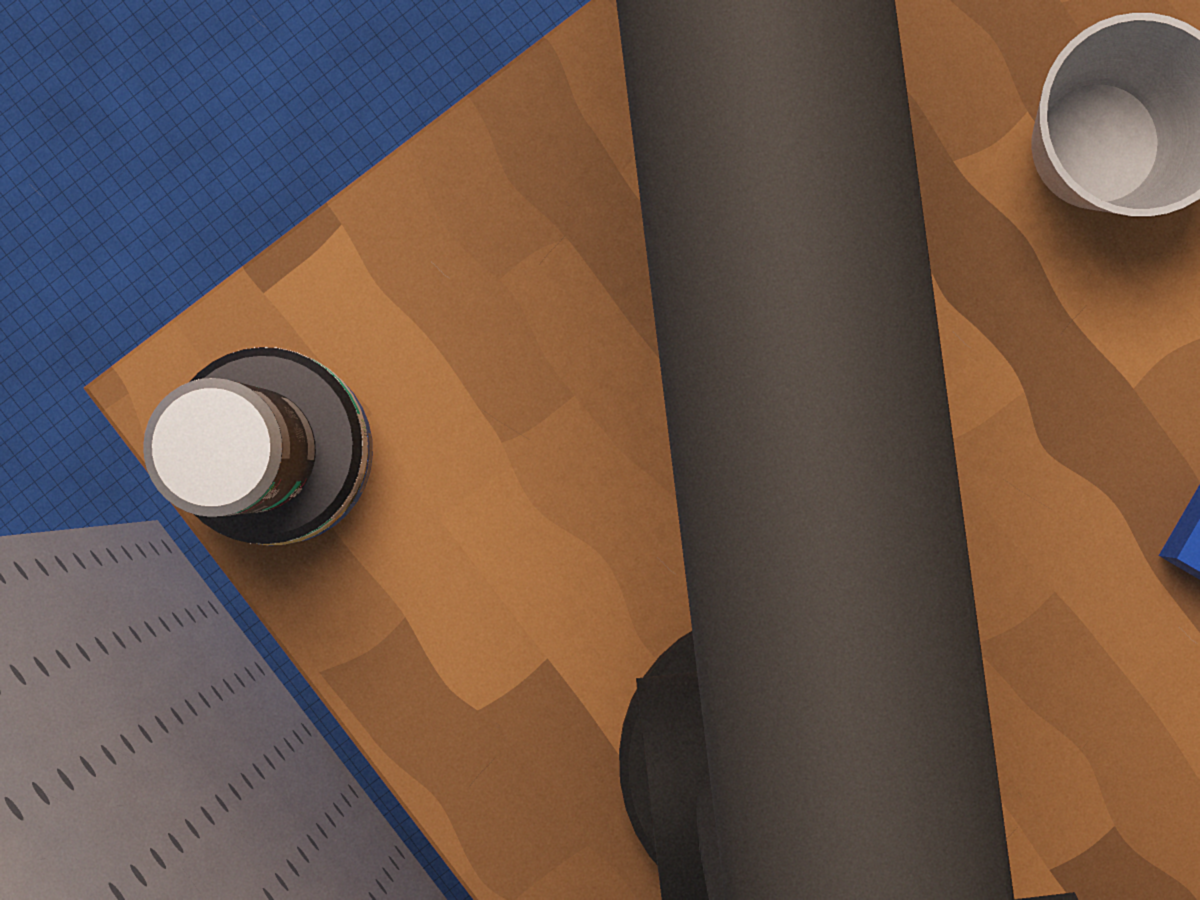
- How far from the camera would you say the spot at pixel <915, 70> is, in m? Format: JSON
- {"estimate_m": 1.26}
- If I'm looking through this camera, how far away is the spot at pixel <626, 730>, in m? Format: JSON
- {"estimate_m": 1.22}
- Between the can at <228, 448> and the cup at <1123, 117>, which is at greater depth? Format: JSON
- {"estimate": "cup"}
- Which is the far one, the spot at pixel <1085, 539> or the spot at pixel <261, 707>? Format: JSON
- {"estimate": "spot at pixel <261, 707>"}
